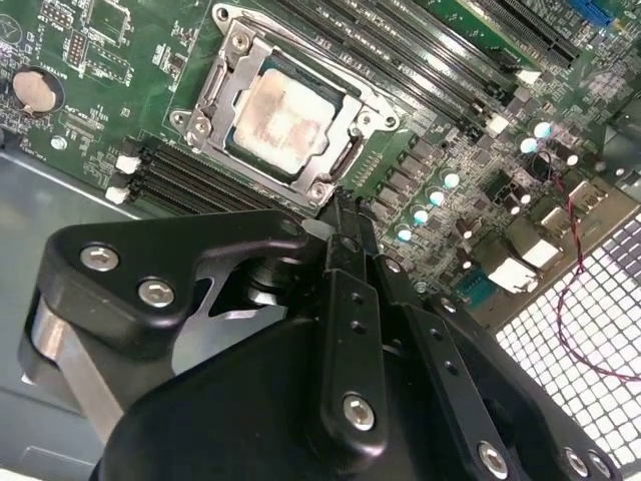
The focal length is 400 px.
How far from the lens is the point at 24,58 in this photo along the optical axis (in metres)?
0.191

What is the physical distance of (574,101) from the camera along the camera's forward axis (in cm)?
19.5

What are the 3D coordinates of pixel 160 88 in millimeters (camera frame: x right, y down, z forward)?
(-79, -75, 197)

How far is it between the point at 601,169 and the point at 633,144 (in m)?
0.017

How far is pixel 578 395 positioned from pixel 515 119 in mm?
133

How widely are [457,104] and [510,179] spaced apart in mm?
53

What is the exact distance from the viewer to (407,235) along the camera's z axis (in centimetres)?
22.9

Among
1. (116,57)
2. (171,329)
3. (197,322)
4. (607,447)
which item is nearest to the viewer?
(171,329)

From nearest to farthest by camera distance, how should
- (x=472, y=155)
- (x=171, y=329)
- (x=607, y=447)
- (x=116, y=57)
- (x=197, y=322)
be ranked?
(x=171, y=329), (x=197, y=322), (x=607, y=447), (x=116, y=57), (x=472, y=155)

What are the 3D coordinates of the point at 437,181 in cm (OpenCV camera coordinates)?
(6.6, -3.1, 22.0)

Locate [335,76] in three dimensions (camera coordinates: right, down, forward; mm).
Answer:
(8, -78, 190)

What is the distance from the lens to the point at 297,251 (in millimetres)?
108

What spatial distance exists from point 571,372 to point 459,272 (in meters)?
0.087

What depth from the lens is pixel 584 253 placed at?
0.661ft

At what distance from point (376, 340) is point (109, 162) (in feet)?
0.650

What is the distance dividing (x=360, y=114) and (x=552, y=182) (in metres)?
0.114

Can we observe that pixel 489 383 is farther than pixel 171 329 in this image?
Yes

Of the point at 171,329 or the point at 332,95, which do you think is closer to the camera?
the point at 171,329

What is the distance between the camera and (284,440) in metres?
0.060

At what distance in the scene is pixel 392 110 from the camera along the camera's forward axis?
19.9 centimetres

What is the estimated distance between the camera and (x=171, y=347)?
7.2 cm

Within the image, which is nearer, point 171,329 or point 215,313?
point 171,329

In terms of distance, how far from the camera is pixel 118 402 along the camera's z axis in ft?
0.199
